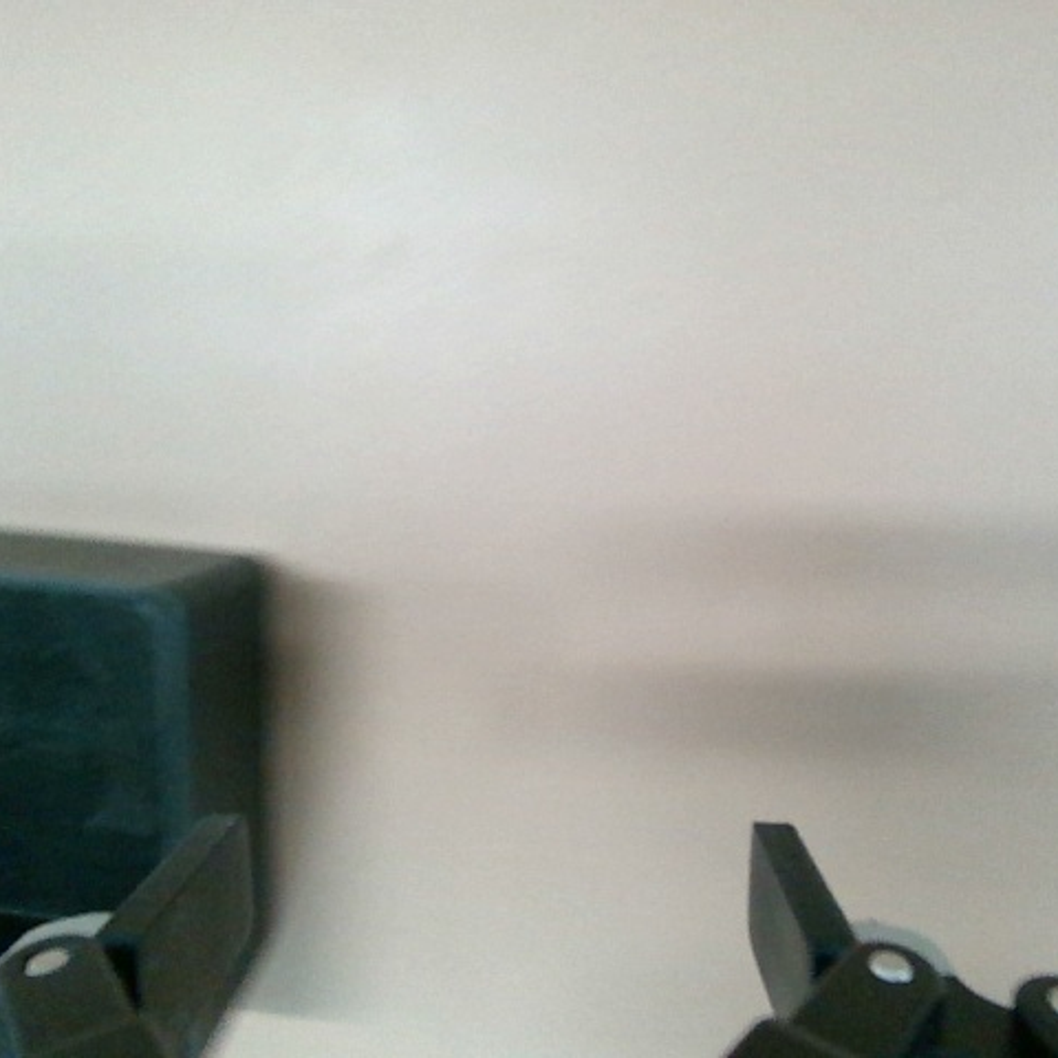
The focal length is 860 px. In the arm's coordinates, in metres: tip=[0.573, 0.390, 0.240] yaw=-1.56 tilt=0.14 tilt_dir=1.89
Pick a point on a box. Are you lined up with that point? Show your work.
Box: pixel (51, 728)
Where the gripper would land: (604, 580)
Gap right in the image ≈ -0.272 m
Gap up in the image ≈ -0.072 m
Image right, in the arm's axes = (cos(yaw), sin(yaw)) = (cos(-1.56), sin(-1.56)) = (0.011, -1.000)
Image up, in the arm's axes = (-sin(yaw), cos(yaw)) = (1.000, 0.011)
Move = gap right × image right + gap up × image up = -0.272 × (0.011, -1.000) + (-0.072) × (1.000, 0.011) = (-0.075, 0.271) m
New position = tip + move = (0.573, 0.390) + (-0.075, 0.271) = (0.498, 0.661) m
Length of the move = √((-0.075)² + 0.271²) = 0.281 m
Lined up (within 0.02 m)? 0.281 ≥ 0.02, so no
